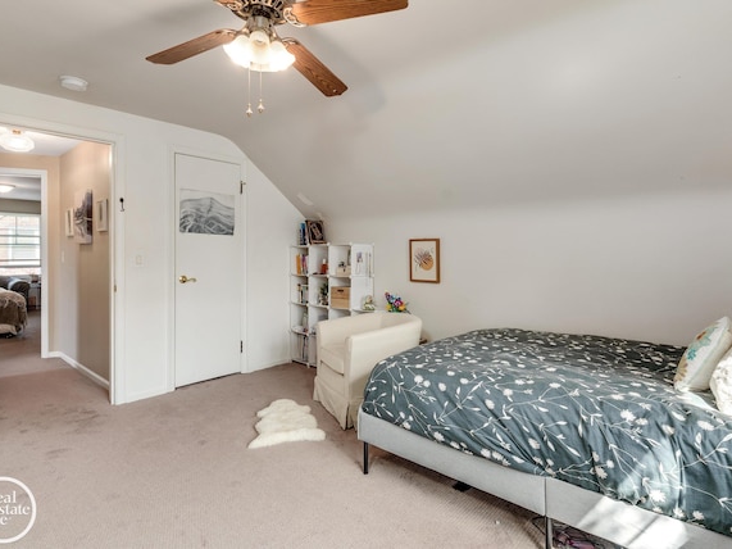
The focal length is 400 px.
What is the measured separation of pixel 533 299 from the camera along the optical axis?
3.02 meters

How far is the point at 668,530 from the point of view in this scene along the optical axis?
132 cm

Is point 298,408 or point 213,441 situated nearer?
point 213,441

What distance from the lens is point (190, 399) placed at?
3370mm

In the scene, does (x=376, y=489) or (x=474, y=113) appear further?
(x=474, y=113)

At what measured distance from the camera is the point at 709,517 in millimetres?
1225

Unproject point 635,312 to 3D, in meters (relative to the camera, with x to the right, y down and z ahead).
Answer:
(1.77, 0.25, 2.59)

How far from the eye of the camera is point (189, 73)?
8.21 feet

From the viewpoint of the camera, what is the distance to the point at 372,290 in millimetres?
4062

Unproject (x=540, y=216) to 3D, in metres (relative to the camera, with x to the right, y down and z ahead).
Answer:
(1.30, -0.44, 2.96)

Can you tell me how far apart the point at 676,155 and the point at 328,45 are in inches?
79.0

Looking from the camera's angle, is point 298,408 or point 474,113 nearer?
point 474,113

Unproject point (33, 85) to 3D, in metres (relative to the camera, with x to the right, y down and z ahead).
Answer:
(-2.24, -1.28, 2.75)

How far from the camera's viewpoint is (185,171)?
3646 mm

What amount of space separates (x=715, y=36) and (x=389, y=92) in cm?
160

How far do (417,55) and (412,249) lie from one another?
6.08 ft

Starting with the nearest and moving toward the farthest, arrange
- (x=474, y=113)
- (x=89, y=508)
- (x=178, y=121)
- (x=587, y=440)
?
(x=587, y=440)
(x=89, y=508)
(x=474, y=113)
(x=178, y=121)

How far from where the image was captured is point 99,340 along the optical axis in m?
3.88

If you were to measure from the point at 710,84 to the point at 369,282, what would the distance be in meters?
2.89

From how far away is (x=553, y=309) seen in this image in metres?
2.94

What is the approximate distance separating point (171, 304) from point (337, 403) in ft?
5.95

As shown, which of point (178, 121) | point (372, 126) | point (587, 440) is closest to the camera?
point (587, 440)

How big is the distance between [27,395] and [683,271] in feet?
16.6
